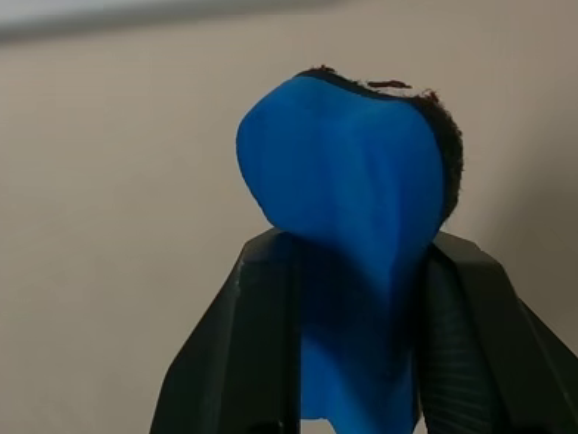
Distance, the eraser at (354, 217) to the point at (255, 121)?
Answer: Measured point to point, the eraser at (354, 217) and the point at (255, 121) are 2.1 centimetres apart.
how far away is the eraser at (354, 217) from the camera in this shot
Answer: The eraser at (354, 217) appears at a camera distance of 8.1 centimetres.
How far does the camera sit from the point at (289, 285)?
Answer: The depth of the point at (289, 285) is 7.5 centimetres.
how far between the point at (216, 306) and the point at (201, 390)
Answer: A string stretched from the point at (216, 306) to the point at (201, 390) would measure 1.2 centimetres.
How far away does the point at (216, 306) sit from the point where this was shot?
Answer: Seen from the camera, the point at (216, 306) lies at a depth of 7.4 centimetres.
